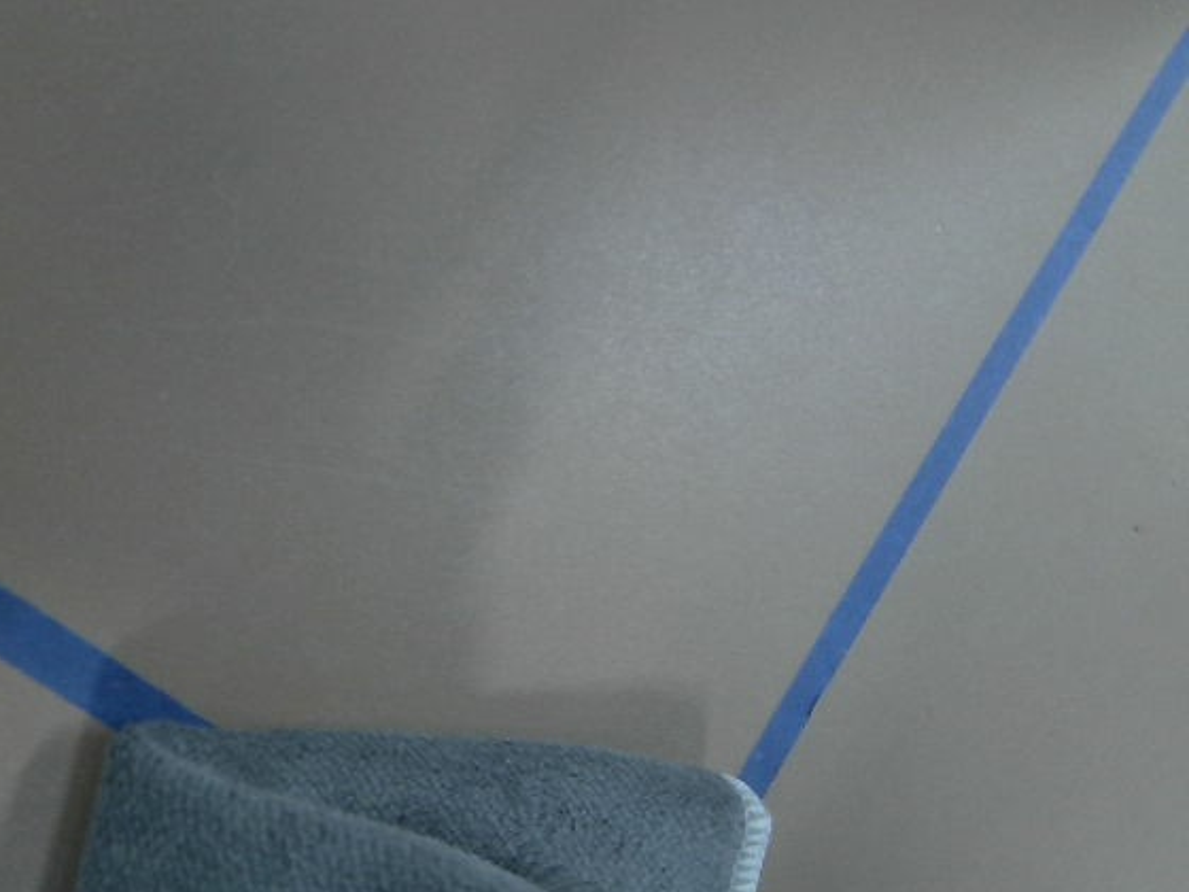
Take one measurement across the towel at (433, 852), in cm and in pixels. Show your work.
Physical size ≈ 14.0 cm
Edge pixels: (85, 852), (763, 852)
Size in the image = 763 - 85 = 678 px
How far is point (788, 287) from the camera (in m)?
0.239
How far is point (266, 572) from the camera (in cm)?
19.3
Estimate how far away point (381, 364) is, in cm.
20.1
